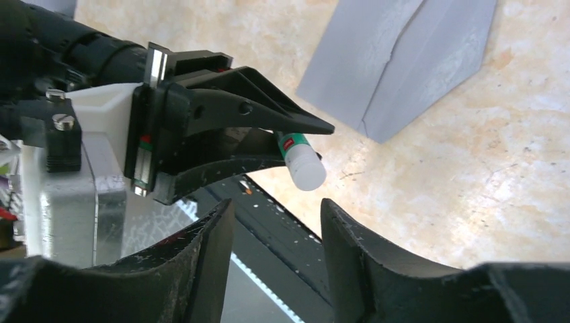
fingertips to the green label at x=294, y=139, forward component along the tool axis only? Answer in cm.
~5.3 centimetres
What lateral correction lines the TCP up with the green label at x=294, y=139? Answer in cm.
1.0 centimetres right
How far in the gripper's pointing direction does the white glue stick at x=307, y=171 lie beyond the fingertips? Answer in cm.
~2.4 centimetres
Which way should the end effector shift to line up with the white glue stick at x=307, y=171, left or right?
Right
